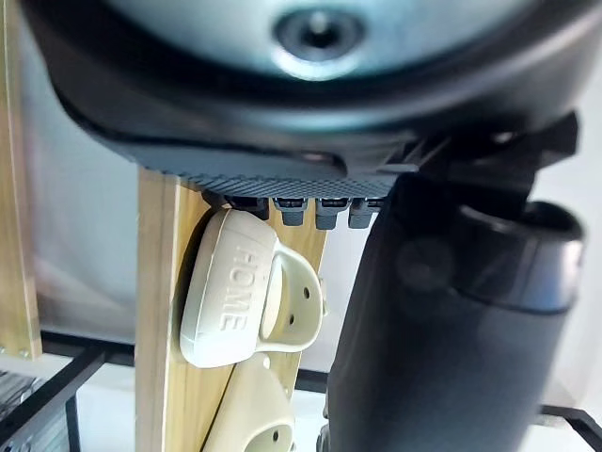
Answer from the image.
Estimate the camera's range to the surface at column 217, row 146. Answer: Roughly 5.6cm.
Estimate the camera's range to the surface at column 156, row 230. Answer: Roughly 8.9cm.
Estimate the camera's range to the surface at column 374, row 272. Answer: Roughly 6.0cm.
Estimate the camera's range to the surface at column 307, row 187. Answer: Roughly 7.6cm.
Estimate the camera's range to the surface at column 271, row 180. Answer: Roughly 7.1cm.
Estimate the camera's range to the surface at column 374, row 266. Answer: Roughly 6.0cm.
